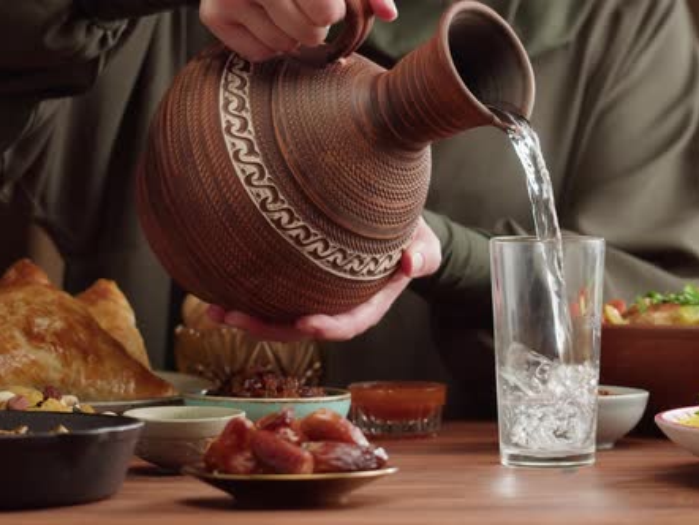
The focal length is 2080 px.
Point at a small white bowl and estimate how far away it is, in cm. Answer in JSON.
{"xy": [179, 432], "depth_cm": 137.2}
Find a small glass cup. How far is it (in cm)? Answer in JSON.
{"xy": [547, 348], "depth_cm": 138.2}
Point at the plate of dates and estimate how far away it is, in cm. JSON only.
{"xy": [291, 460], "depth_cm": 123.9}
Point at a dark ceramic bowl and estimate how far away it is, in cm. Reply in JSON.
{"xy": [679, 361], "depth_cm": 160.1}
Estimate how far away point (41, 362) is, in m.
1.575
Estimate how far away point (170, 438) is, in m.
1.371
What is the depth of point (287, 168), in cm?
144.6
